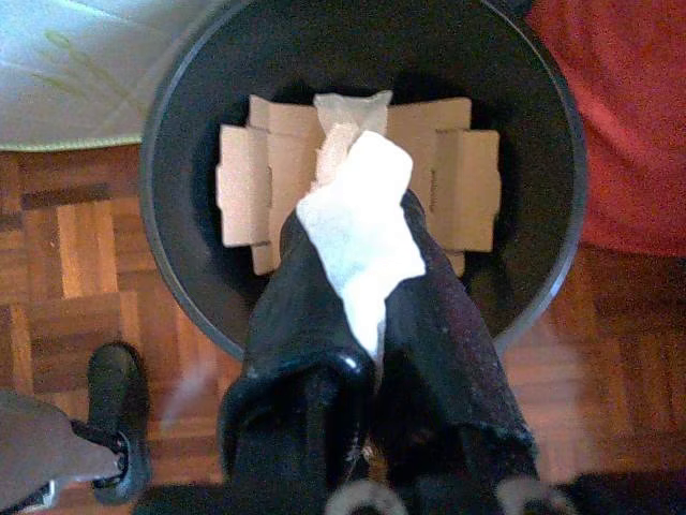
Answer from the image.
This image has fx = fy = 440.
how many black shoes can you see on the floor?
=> just one
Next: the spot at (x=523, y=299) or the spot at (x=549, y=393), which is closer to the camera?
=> the spot at (x=523, y=299)
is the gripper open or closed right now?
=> it's closed, pinching something white and crumpled.
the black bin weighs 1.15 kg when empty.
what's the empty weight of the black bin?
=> 1.15 kg
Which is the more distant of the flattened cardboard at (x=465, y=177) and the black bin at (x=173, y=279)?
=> the flattened cardboard
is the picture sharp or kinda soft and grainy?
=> soft and grainy
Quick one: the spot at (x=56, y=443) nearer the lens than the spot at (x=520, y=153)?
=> no
